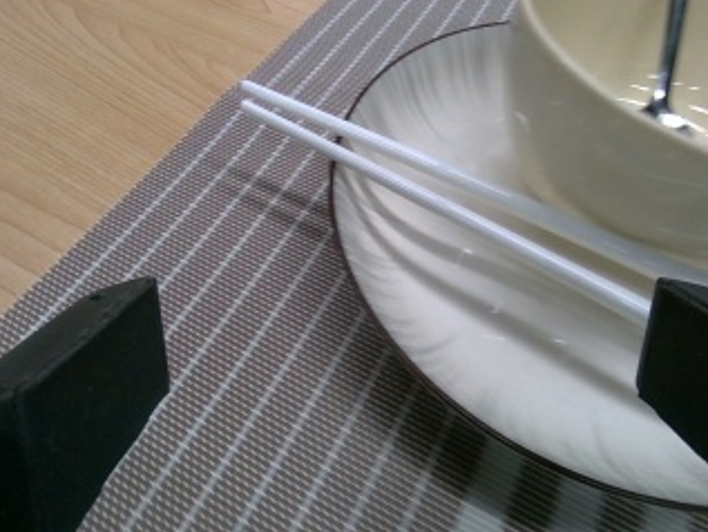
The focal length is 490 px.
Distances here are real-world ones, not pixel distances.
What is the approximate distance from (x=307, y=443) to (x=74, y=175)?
13.8 cm

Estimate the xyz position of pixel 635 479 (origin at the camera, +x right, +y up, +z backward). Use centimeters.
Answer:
(6.6, -5.0, -11.3)

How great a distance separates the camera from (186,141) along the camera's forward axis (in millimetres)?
199

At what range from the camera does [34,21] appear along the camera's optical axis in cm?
23.9

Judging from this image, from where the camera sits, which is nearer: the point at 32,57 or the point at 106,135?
the point at 106,135

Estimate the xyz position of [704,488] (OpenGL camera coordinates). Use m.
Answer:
(0.082, -0.052, -0.112)

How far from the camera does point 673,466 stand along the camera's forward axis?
0.400ft

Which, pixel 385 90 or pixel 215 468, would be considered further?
pixel 385 90

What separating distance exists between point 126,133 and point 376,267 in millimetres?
127

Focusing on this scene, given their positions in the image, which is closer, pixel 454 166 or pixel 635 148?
pixel 635 148

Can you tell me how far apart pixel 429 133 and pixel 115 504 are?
0.526 feet

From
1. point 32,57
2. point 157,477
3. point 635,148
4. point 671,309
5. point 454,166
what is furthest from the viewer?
point 32,57

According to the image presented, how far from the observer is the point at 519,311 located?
15.6 cm

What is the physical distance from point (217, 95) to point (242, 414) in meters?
0.143

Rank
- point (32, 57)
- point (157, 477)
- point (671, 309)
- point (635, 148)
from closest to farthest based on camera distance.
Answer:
point (671, 309) < point (635, 148) < point (157, 477) < point (32, 57)

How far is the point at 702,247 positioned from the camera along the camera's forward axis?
128mm

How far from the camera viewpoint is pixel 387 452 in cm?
13.8

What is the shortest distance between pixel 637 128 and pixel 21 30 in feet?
0.895

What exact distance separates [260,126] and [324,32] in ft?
0.242

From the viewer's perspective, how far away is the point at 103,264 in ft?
0.549

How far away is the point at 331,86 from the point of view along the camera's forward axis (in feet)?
0.725

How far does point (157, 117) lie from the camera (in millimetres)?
207

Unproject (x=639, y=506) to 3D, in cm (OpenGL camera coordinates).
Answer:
(7.9, -6.6, -13.2)
